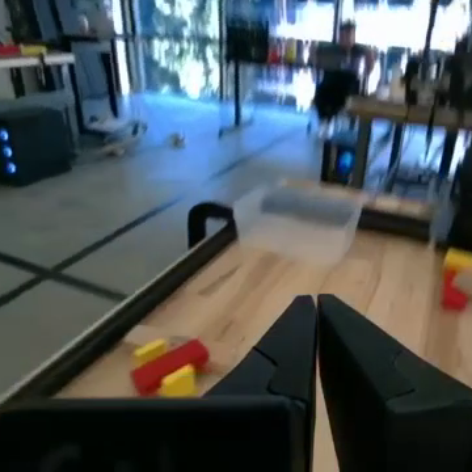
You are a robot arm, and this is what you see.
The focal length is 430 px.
- Need depth of the yellow block seen at x=180, y=382 from the camera.
a: 22 centimetres b: 40 centimetres c: 74 centimetres d: 12 centimetres
- b
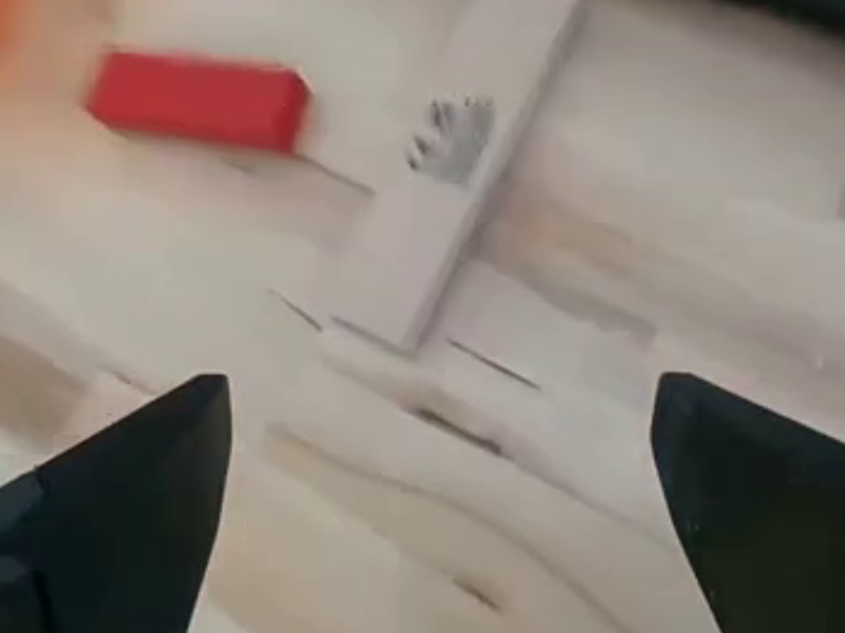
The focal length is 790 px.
- Need depth of the red block seen at x=187, y=97 from the camera.
a: 45 centimetres b: 26 centimetres c: 75 centimetres d: 127 centimetres
- b
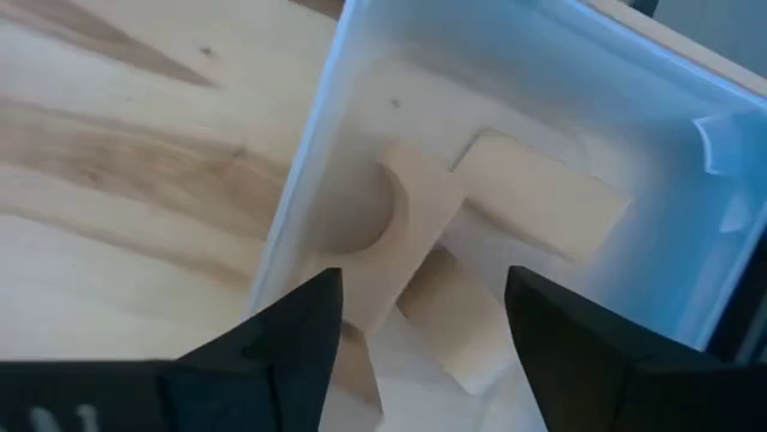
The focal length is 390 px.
- Need depth of the wood block seen at x=453, y=312 from the camera.
a: 15 centimetres b: 8 centimetres
- a
